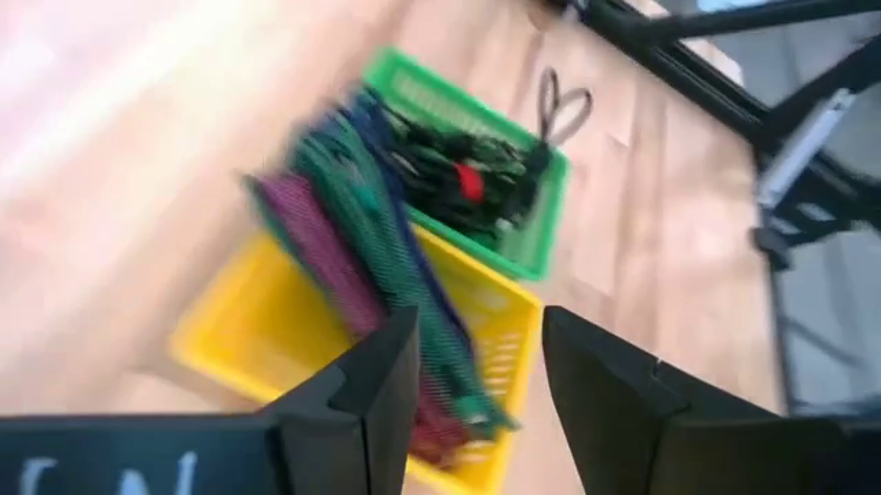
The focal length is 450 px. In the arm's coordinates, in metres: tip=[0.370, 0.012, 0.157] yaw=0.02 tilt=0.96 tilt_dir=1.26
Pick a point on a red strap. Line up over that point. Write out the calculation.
Red strap: at (470, 176)
Spot straight below the gripper: (333, 430)
Error right in the image ≈ 0.060 m
Error up in the image ≈ 0.157 m
Image right, in the arm's axes = (cos(yaw), sin(yaw)) = (cos(0.02), sin(0.02)) = (1.000, 0.020)
Image up, in the arm's axes = (-sin(yaw), cos(yaw)) = (-0.020, 1.000)
Move = error right * image right + error up * image up = 0.060 * (1.000, 0.020) + 0.157 * (-0.020, 1.000) = (0.057, 0.158) m
Target = tip + move = (0.370, 0.012) + (0.057, 0.158) = (0.427, 0.170) m
Length of the move = sqrt(0.057^2 + 0.158^2) = 0.168 m
Lined up to begin with (within 0.02 m)? 0.168 >= 0.02, so no
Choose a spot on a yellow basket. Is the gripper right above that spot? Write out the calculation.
Yellow basket: at (262, 334)
Spot straight below the gripper: (333, 430)
Error right in the image ≈ -0.045 m
Error up in the image ≈ 0.044 m
Image right, in the arm's axes = (cos(yaw), sin(yaw)) = (cos(0.02), sin(0.02)) = (1.000, 0.020)
Image up, in the arm's axes = (-sin(yaw), cos(yaw)) = (-0.020, 1.000)
Move = error right * image right + error up * image up = -0.045 * (1.000, 0.020) + 0.044 * (-0.020, 1.000) = (-0.046, 0.043) m
Target = tip + move = (0.370, 0.012) + (-0.046, 0.043) = (0.324, 0.055) m
Length of the move = sqrt((-0.046)^2 + 0.043^2) = 0.063 m
Lined up (within 0.02 m)? 0.063 >= 0.02, so no
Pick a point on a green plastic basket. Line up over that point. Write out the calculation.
Green plastic basket: at (420, 95)
Spot straight below the gripper: (333, 430)
Error right in the image ≈ 0.021 m
Error up in the image ≈ 0.216 m
Image right, in the arm's axes = (cos(yaw), sin(yaw)) = (cos(0.02), sin(0.02)) = (1.000, 0.020)
Image up, in the arm's axes = (-sin(yaw), cos(yaw)) = (-0.020, 1.000)
Move = error right * image right + error up * image up = 0.021 * (1.000, 0.020) + 0.216 * (-0.020, 1.000) = (0.017, 0.216) m
Target = tip + move = (0.370, 0.012) + (0.017, 0.216) = (0.387, 0.228) m
Length of the move = sqrt(0.017^2 + 0.216^2) = 0.217 m
Lined up to begin with (within 0.02 m)? 0.217 >= 0.02, so no
